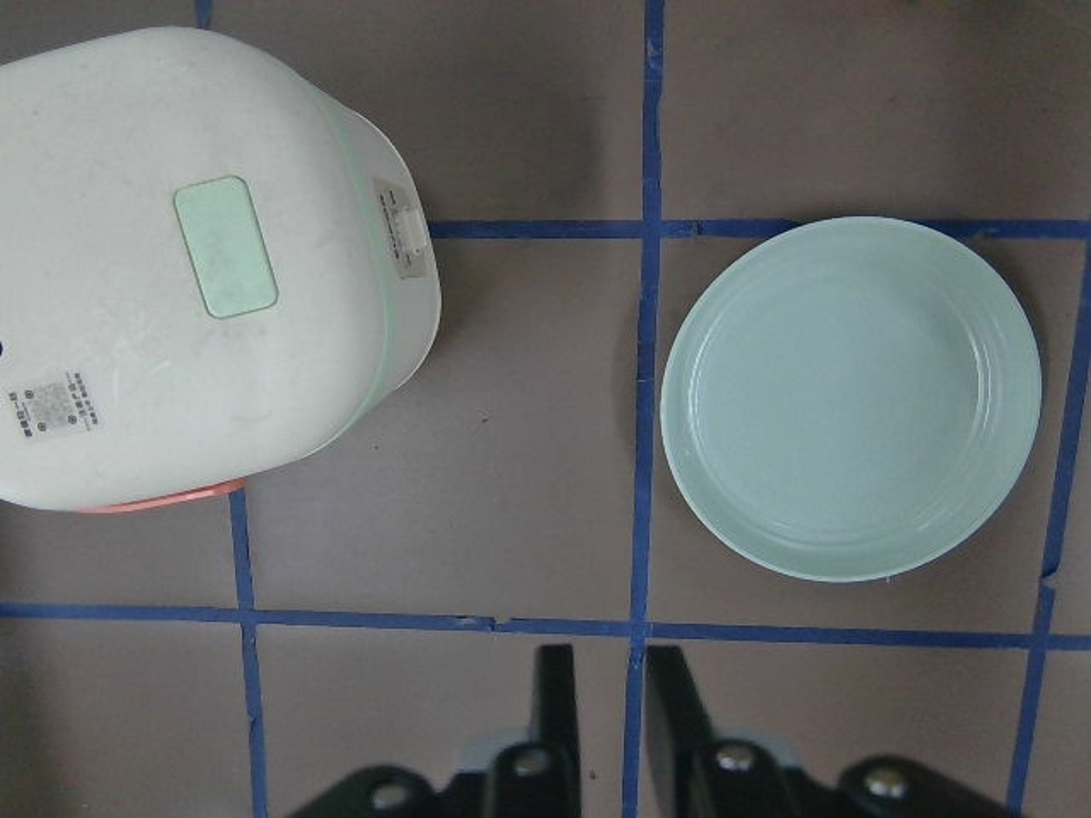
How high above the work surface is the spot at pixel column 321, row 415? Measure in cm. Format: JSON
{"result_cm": 17.5}
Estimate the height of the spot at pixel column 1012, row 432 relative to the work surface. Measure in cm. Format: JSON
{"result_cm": 1.7}
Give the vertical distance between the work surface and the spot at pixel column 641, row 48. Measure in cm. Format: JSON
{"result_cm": 0.0}
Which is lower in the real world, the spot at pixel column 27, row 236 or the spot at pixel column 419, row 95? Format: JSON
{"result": "spot at pixel column 419, row 95"}
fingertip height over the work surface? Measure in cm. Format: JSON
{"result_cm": 30.6}
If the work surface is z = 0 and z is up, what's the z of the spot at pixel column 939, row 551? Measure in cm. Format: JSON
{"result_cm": 2.0}
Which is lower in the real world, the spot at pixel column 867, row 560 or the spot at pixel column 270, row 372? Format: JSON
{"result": "spot at pixel column 867, row 560"}
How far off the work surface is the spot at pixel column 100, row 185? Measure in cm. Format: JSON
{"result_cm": 18.7}
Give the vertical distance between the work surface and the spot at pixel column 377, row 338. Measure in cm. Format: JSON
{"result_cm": 16.4}
